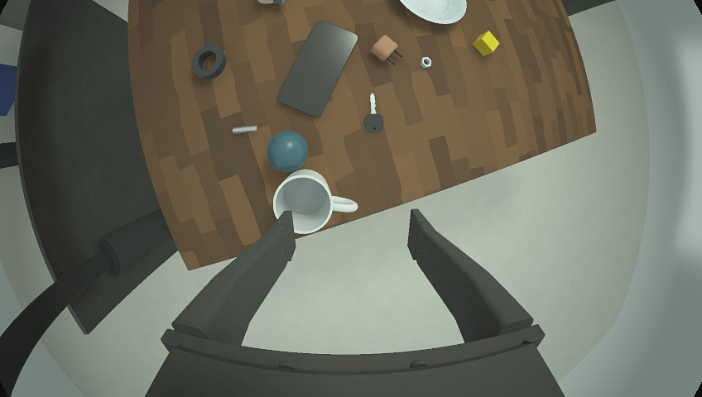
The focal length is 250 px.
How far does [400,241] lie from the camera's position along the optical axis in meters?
1.17

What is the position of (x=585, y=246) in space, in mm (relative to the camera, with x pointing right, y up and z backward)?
(2158, -445, -1504)

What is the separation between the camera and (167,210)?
1.102 feet

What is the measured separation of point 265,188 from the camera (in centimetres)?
35.5

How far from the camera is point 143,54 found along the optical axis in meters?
0.27

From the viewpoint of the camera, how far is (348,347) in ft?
4.16

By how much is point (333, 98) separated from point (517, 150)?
368 mm

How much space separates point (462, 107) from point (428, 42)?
0.13 meters

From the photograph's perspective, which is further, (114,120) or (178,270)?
(178,270)

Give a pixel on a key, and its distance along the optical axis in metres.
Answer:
(373,118), 0.355 metres

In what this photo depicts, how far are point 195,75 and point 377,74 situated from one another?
0.946 ft

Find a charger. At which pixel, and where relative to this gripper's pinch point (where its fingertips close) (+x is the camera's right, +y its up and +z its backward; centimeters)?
[385,49], offset (5.1, 24.0, -16.8)

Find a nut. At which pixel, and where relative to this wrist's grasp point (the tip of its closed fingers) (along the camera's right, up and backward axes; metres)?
(427,60), offset (0.125, 0.244, -0.197)

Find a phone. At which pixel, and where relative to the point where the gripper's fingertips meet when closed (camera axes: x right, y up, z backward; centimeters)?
(317, 69), offset (-4.9, 20.8, -17.5)

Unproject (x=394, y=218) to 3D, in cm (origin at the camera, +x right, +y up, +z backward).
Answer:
(20.4, -9.5, -114.2)

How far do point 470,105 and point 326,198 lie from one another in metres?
0.29

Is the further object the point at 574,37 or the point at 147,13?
the point at 574,37

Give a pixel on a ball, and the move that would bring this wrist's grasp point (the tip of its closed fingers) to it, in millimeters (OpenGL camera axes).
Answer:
(287,151), offset (-79, 77, -147)

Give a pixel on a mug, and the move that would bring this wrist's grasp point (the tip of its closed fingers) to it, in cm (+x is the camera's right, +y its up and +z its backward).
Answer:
[309,201], offset (-6.3, 1.4, -21.6)

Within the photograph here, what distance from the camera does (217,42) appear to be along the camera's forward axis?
296 millimetres

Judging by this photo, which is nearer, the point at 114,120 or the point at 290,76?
the point at 290,76

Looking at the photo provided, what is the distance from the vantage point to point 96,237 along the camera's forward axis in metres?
0.29

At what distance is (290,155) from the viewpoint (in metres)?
0.30
